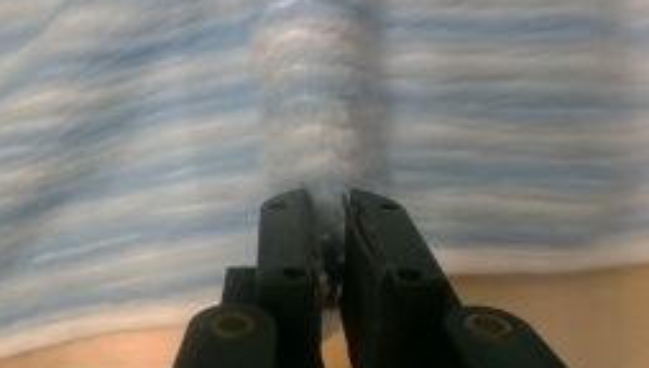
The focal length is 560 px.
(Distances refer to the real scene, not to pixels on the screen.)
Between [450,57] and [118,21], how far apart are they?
0.333 ft

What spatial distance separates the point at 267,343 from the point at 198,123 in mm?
118

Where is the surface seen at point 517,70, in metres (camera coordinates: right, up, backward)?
(0.058, 0.034, -0.176)

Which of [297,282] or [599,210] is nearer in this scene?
[297,282]

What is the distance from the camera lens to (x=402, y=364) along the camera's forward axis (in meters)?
0.08

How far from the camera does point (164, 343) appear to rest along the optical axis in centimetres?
17.3

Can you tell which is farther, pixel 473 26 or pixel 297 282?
pixel 473 26

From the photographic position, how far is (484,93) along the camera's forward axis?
0.17 meters

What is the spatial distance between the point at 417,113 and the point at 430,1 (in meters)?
0.03

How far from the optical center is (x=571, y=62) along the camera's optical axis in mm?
177

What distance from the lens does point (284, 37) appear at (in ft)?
0.49

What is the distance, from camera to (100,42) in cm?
16.7

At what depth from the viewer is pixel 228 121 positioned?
0.17m

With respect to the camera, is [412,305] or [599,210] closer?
[412,305]

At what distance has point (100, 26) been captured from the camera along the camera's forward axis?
0.17 m

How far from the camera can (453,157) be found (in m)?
0.17

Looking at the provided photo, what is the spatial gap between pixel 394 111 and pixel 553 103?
4.8 centimetres

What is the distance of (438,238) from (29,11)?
0.15m

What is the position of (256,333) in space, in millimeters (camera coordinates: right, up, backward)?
(-9, -19, -69)

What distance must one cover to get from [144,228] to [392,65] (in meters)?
0.09

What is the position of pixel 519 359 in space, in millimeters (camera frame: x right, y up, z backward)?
(23, -21, -67)
